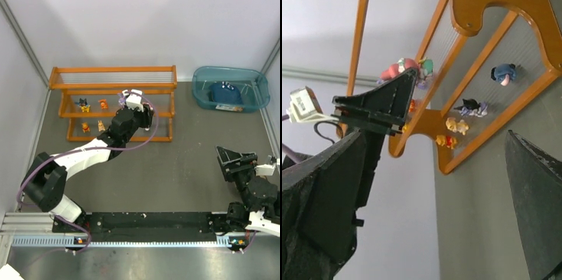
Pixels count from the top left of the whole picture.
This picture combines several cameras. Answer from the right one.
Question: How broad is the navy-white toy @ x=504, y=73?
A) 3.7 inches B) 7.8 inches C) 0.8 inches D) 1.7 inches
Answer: D)

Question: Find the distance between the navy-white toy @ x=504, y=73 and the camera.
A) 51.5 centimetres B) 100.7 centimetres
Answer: A)

